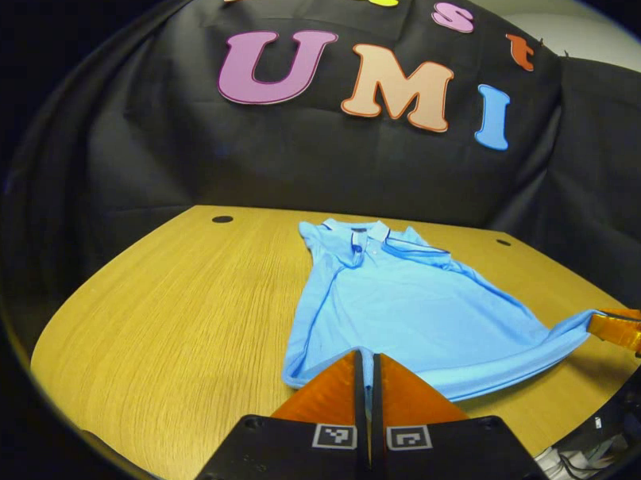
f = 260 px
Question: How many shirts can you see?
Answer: There is one shirt.

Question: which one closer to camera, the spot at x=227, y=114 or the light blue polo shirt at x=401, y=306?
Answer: the light blue polo shirt at x=401, y=306

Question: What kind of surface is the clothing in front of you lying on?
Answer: It is lying on a table with a light wood-grain top.

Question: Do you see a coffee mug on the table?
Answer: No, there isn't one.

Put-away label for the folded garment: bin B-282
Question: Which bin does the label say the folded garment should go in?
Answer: Bin B-282.

